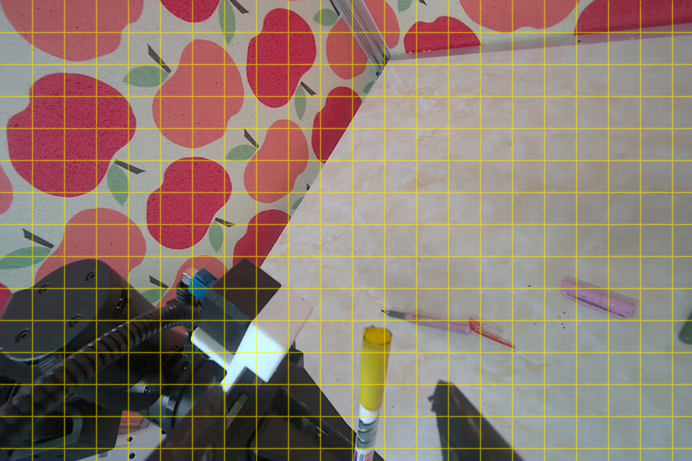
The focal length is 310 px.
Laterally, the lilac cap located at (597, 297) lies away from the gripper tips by 26.5 cm to the right.
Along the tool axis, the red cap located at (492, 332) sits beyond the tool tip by 19.8 cm.
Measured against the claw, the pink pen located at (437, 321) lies right.
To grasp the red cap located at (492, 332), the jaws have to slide right.
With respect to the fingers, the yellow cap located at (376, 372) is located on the right.
